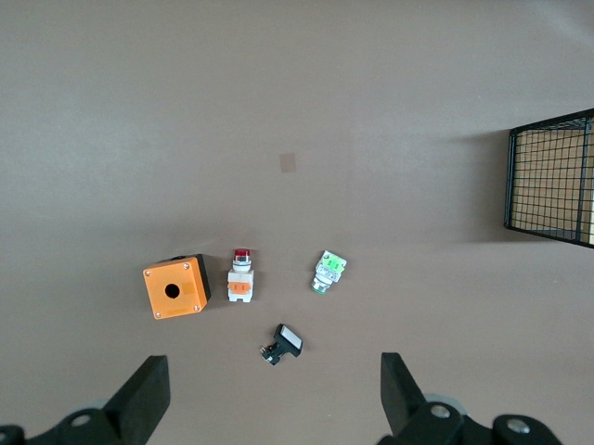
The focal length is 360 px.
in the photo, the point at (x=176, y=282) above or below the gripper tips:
above
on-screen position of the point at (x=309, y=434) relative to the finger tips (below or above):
below
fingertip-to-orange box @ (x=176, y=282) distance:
39.2 centimeters
